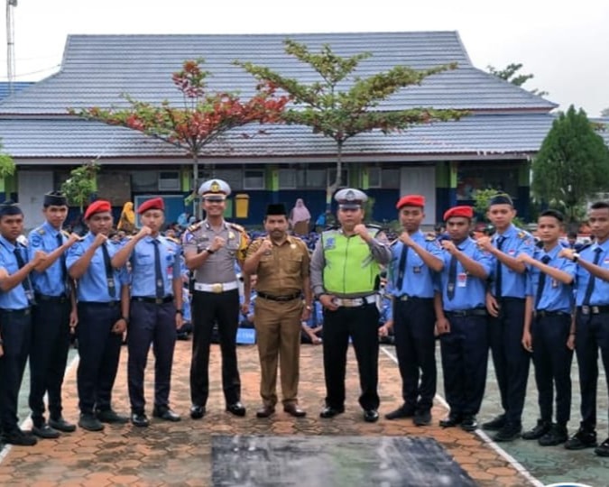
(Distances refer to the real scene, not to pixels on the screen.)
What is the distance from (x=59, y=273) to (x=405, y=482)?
3077mm

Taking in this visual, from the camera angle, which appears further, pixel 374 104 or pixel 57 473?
pixel 374 104

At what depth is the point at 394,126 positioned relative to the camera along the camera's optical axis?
18578 millimetres

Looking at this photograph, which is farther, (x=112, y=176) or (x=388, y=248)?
(x=112, y=176)

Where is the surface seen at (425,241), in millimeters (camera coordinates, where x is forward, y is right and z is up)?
(6352, 951, 18)

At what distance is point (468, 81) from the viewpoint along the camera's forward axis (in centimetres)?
2292

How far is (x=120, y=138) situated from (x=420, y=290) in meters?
15.6

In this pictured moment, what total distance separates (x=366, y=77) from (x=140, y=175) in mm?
6800

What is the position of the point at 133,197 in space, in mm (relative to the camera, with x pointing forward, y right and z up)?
(20438, -4315, 1153)

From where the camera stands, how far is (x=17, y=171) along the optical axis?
793 inches

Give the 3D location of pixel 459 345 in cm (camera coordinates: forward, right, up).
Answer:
(616, 118, -78)

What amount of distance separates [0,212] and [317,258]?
2408 millimetres

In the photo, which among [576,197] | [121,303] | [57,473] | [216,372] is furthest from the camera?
[576,197]

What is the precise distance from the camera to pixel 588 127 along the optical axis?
58.3 feet

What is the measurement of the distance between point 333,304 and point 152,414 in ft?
5.62

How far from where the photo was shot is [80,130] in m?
20.9

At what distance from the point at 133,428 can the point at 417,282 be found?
8.04 ft

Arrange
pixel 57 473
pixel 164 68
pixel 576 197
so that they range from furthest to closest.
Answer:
1. pixel 164 68
2. pixel 576 197
3. pixel 57 473

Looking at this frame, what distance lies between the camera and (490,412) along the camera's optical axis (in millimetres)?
6738

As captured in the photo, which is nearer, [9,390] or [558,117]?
[9,390]

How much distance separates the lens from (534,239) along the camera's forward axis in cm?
605

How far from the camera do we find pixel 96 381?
6250 millimetres

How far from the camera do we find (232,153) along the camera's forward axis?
19516 mm
